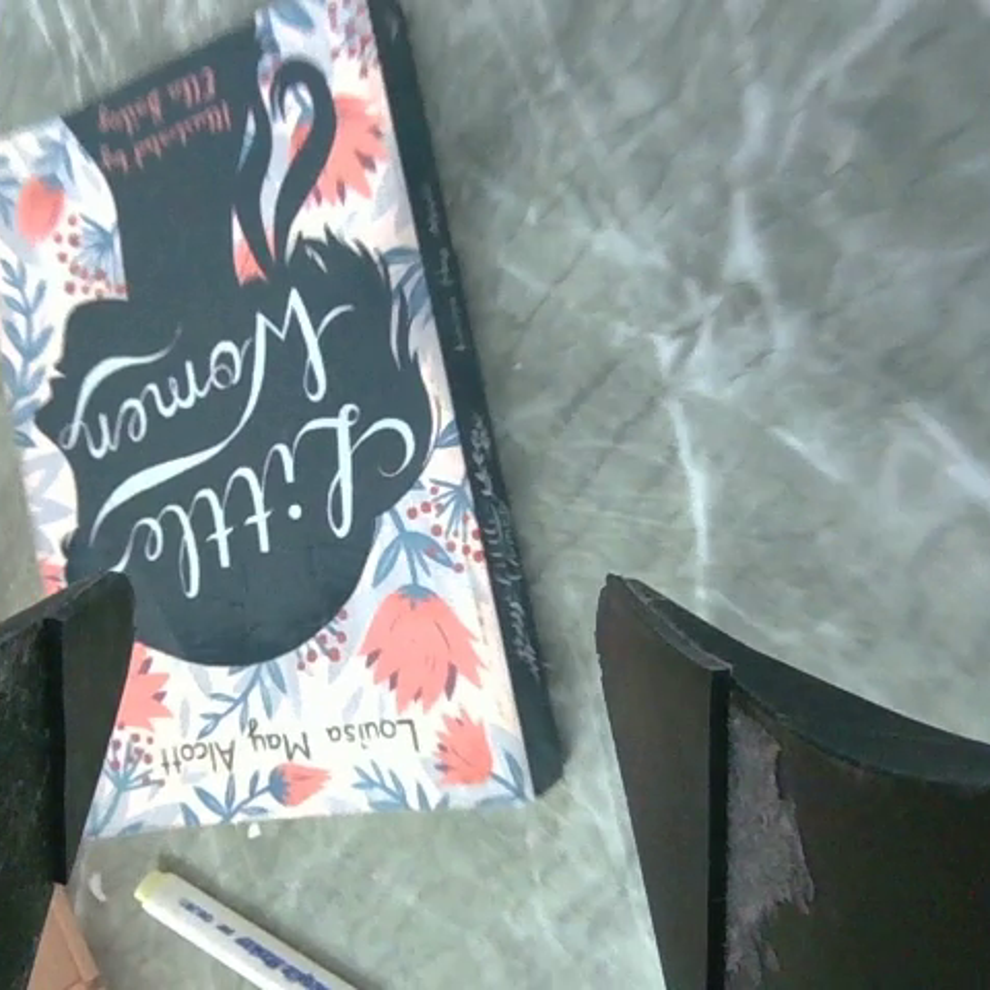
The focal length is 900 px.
### With 3 centimetres more along my pointing direction, would I still be short of the book located at column 256, row 438? Write 1 for yes and 0 for no.
1

### Horizontal alignment with the book located at column 256, row 438 requires moving which way, left or right?
Should be left.

